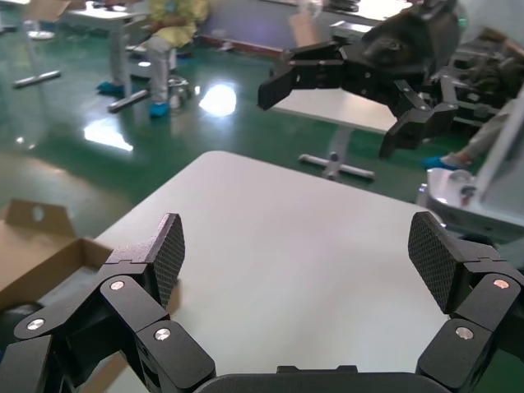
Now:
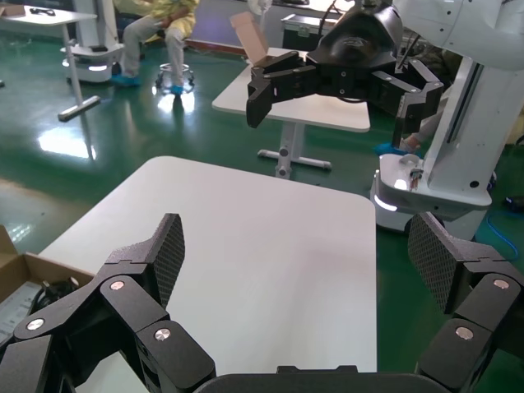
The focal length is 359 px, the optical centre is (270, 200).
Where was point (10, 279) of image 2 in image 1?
[66, 263]
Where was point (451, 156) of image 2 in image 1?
[509, 175]
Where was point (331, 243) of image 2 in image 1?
[393, 257]
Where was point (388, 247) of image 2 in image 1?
hidden
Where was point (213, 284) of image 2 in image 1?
[269, 288]
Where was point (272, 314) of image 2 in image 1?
[333, 327]
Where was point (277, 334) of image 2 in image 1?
[339, 350]
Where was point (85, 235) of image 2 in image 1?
[138, 225]
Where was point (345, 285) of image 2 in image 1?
[411, 304]
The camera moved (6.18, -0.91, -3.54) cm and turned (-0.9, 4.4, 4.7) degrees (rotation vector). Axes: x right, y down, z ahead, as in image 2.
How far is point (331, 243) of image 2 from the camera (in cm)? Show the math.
Match in image 1: (393, 257)
Lens distortion: small
With the camera's turn undone = (393, 257) rotated by (0.9, -4.4, -4.7) degrees = (367, 241)
Shift in x = 367 - 331 = 36 px
Pixels from centre = 367 - 270 = 97 px
Depth = (focal length * move right - pixels from centre * move ahead) / shift = (359 * 6.18 - 97 * (-3.54)) / 36 = (2218.62 - (-343.38)) / 36 = 2562 / 36 = 71.2 cm
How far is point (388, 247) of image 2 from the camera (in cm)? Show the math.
Match in image 1: hidden, so can't triangulate
Estimated depth ~ 176.1 cm
